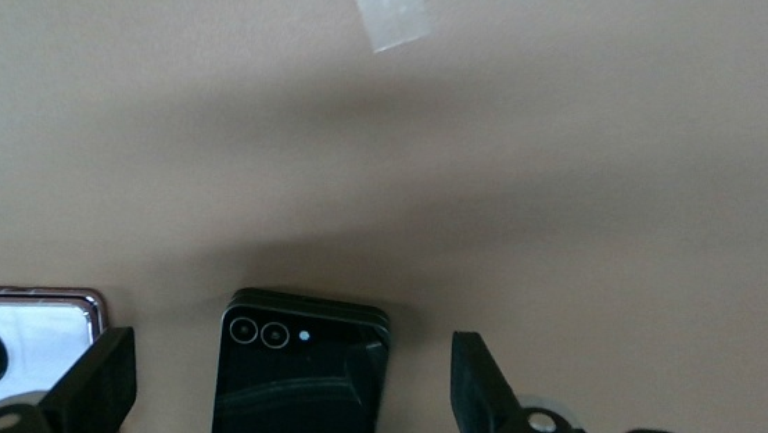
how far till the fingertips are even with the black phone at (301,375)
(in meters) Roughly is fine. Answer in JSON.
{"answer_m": 0.06}
